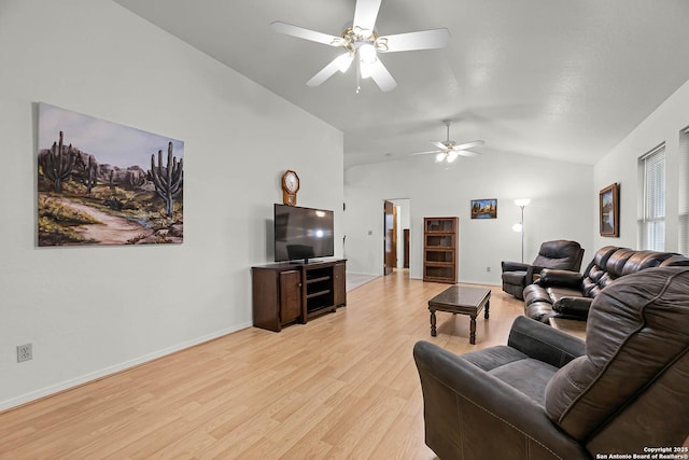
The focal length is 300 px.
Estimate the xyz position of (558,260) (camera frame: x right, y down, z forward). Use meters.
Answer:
(3.54, 0.50, 5.02)

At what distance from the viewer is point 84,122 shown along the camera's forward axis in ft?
7.52

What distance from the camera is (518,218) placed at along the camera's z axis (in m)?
6.33

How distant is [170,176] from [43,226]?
1005 millimetres

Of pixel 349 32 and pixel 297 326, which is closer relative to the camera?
pixel 349 32

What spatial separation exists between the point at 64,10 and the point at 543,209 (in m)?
7.36

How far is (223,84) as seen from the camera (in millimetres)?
3359

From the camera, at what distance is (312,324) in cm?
375

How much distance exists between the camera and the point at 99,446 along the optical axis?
165 cm

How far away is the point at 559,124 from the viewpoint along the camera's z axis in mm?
4090

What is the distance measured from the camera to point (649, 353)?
0.76 m

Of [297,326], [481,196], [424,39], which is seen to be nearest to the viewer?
[424,39]

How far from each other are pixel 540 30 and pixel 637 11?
53cm

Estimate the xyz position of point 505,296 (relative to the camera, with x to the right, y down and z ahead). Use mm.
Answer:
(2854, 1183, 5363)

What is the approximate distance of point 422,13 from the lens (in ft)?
7.65

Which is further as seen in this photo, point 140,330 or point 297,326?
point 297,326

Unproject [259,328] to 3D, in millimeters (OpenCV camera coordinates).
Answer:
(-1013, 1175, 3627)

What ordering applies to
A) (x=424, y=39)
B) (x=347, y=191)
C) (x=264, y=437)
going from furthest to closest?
1. (x=347, y=191)
2. (x=424, y=39)
3. (x=264, y=437)

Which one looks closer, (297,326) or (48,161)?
(48,161)

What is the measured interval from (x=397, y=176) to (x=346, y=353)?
5.47 m

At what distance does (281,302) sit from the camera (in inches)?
136

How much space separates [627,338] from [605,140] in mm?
4985

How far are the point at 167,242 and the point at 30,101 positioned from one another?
1350 mm
